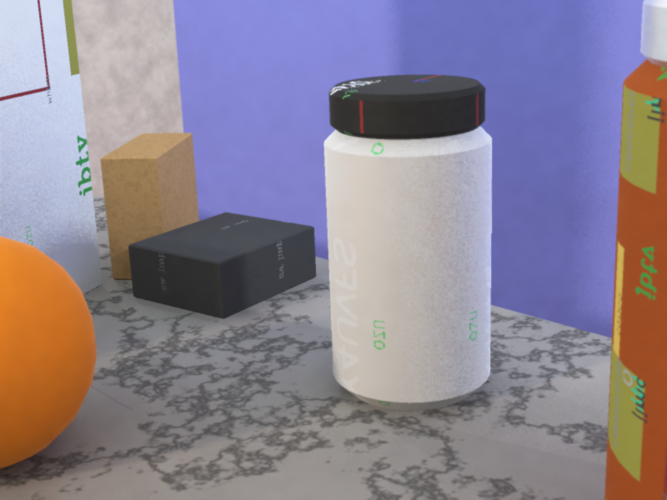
the jar at pixel (409,238) breadth (meters) ... 0.058
the jar at pixel (409,238)-the box at pixel (147,192) closer to camera ... jar
the box at pixel (147,192) → the jar at pixel (409,238) length (meters) ... 0.207
approx. length of the jar at pixel (409,238) (meters) ... 0.121
